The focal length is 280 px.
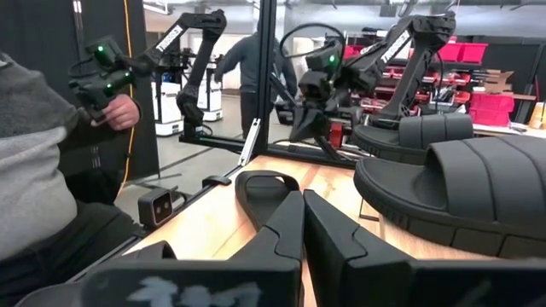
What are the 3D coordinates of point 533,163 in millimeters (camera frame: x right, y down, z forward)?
(154, 6, 160)

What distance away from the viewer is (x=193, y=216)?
1.509 ft

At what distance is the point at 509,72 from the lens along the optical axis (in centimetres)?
313.2

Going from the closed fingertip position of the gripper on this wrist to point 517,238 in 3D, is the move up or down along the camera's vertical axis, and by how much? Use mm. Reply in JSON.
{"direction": "down", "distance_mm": 30}

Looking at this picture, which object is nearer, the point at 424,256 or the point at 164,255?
the point at 424,256

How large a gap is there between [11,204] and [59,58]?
4.669 feet

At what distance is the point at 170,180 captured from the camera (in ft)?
7.73

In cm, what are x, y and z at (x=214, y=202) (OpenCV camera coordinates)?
(-11.1, 9.0, 50.8)

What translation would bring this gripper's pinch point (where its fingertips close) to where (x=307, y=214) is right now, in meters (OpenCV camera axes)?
(0.000, 0.000, -0.025)

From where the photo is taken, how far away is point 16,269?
54.6 centimetres

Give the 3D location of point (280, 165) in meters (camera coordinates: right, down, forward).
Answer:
(0.016, 0.029, 0.720)

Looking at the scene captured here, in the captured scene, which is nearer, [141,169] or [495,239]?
[495,239]

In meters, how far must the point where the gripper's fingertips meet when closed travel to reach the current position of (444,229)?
0.11

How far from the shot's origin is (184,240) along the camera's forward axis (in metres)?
0.40

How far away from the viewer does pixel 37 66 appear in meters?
1.49

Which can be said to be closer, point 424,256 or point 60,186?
point 424,256

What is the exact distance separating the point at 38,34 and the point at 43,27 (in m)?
0.05

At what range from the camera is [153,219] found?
1.340ft

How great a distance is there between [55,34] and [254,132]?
156.8 cm

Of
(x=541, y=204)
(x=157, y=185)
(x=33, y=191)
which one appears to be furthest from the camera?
(x=157, y=185)

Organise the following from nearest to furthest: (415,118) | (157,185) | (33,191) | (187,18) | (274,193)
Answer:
1. (415,118)
2. (274,193)
3. (33,191)
4. (187,18)
5. (157,185)

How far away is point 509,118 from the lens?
6.137ft

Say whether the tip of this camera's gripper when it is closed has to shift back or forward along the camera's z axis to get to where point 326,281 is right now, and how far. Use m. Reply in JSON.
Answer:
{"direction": "back", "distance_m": 0.037}

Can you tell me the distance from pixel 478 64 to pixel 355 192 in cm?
174.1

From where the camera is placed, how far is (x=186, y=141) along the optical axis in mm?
863

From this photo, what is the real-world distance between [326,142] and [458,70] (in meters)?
1.60

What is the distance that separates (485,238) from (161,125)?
3.35m
